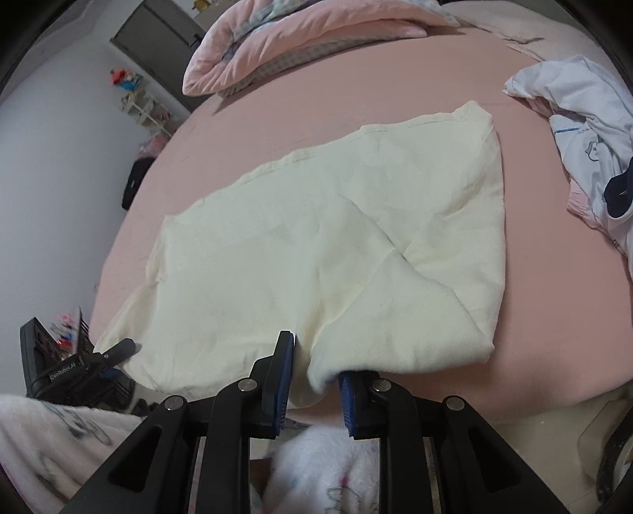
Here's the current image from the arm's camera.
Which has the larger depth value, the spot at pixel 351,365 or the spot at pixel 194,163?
spot at pixel 194,163

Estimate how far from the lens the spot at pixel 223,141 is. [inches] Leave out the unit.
21.2

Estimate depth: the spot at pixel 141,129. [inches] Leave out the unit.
73.3

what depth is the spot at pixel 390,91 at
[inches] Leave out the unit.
12.3

